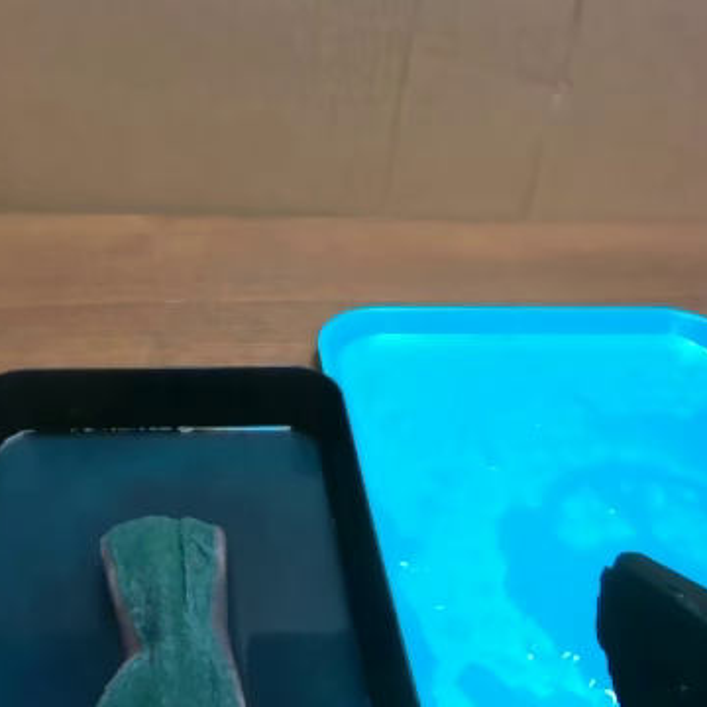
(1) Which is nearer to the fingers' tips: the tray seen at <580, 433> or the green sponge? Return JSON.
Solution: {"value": "green sponge"}
